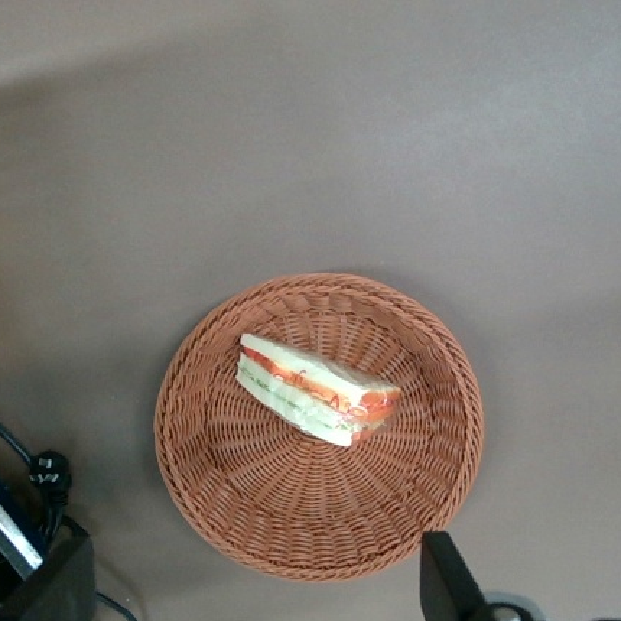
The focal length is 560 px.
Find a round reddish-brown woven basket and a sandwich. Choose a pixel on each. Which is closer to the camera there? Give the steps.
Round reddish-brown woven basket: pixel (298, 536), depth ≈ 55.8 cm
Sandwich: pixel (315, 389), depth ≈ 44.0 cm
Depths: 44.0 < 55.8
Answer: sandwich
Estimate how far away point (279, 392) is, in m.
0.466
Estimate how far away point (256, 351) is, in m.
0.490
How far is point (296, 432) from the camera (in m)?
0.535
